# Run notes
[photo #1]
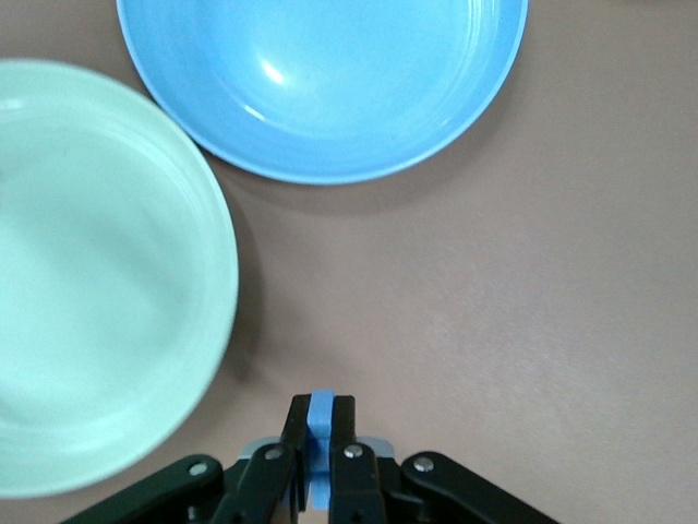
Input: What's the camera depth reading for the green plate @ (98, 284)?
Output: About 213 millimetres.
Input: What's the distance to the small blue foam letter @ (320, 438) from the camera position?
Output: About 133 millimetres.
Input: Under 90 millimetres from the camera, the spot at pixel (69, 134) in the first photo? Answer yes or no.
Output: No.
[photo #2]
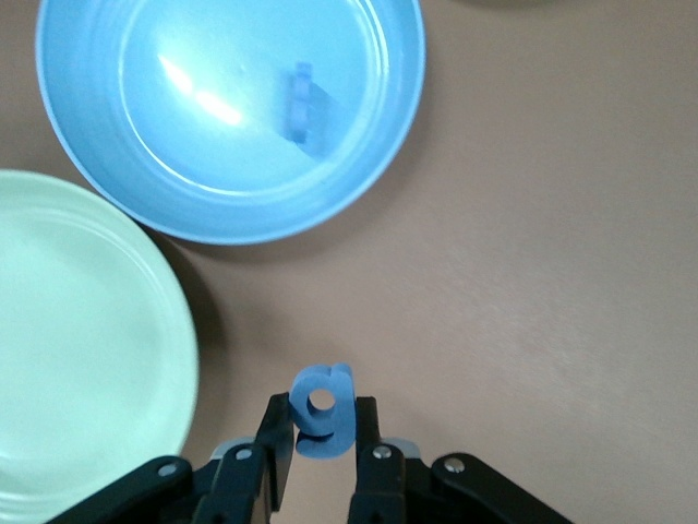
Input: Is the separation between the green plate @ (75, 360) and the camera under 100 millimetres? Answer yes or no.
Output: No.
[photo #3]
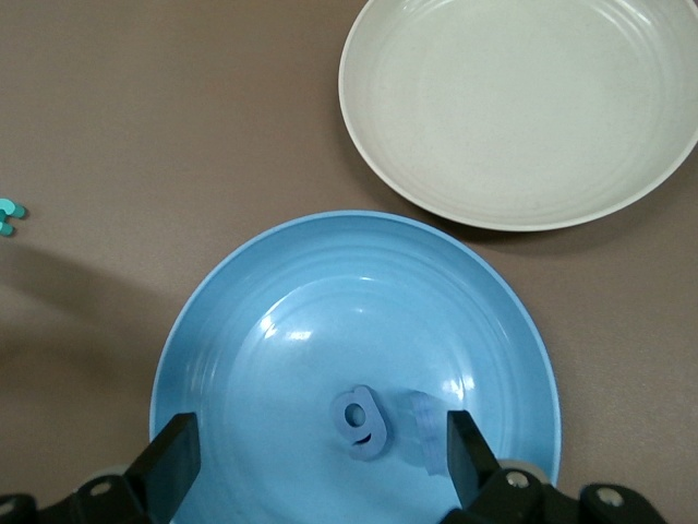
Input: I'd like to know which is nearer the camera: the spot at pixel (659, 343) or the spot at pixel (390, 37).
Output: The spot at pixel (659, 343).
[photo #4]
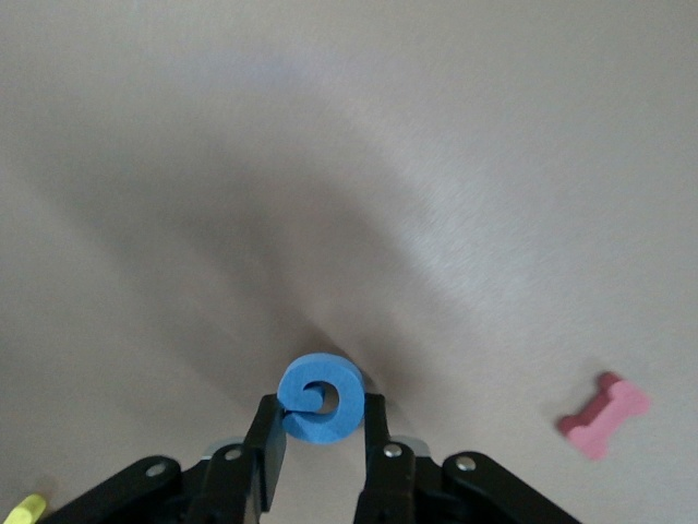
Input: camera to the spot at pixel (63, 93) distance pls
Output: About 150 millimetres.
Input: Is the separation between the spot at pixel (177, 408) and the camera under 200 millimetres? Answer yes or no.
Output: Yes.
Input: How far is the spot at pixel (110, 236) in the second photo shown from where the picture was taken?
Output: About 227 millimetres.
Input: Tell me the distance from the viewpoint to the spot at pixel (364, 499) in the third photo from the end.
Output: About 90 millimetres.
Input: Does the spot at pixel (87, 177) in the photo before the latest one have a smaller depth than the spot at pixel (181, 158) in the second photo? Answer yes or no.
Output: No.
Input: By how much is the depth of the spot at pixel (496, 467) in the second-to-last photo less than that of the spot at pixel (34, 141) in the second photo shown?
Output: 128 millimetres.
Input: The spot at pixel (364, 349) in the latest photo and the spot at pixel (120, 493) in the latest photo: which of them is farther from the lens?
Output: The spot at pixel (364, 349) in the latest photo.
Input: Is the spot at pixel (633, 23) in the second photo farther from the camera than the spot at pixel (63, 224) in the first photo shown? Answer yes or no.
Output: Yes.
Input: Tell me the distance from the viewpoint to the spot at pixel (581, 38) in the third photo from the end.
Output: About 245 millimetres.
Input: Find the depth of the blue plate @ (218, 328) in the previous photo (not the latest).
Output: About 233 millimetres.
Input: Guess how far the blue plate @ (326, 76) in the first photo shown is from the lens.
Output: About 222 millimetres.
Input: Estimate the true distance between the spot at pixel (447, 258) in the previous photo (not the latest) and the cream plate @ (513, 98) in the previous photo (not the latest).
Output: About 115 millimetres.
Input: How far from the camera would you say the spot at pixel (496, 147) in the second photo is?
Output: About 244 millimetres.
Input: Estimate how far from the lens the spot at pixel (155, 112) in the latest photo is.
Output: About 151 millimetres.
